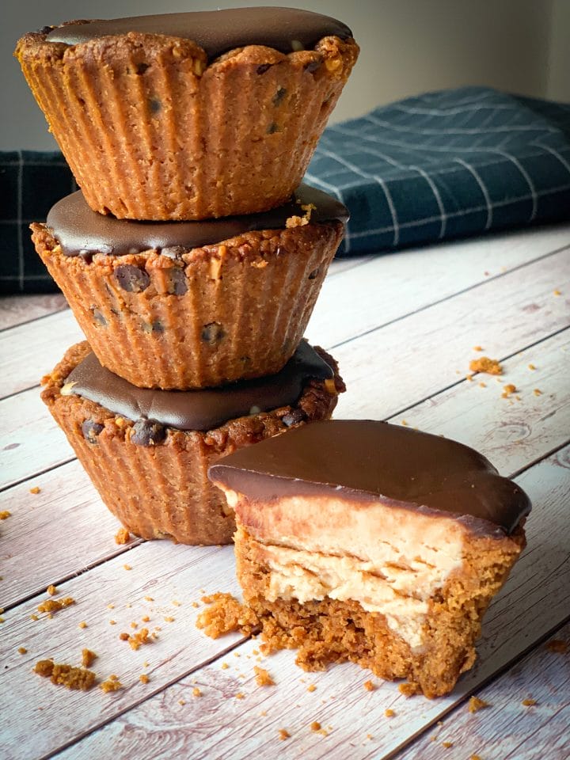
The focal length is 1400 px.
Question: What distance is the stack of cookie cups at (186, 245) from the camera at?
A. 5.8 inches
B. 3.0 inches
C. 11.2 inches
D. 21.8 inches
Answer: C

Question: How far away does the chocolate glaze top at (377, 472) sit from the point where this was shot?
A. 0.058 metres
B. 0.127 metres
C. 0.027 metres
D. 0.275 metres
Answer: D

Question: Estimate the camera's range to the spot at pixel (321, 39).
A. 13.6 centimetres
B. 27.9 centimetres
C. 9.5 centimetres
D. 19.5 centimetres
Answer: B

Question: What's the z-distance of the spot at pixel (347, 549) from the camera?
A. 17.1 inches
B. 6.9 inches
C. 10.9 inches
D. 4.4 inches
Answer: C

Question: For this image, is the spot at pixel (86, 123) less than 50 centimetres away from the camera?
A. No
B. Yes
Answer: B

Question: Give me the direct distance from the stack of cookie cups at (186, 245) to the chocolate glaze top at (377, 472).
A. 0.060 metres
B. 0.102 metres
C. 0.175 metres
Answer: A

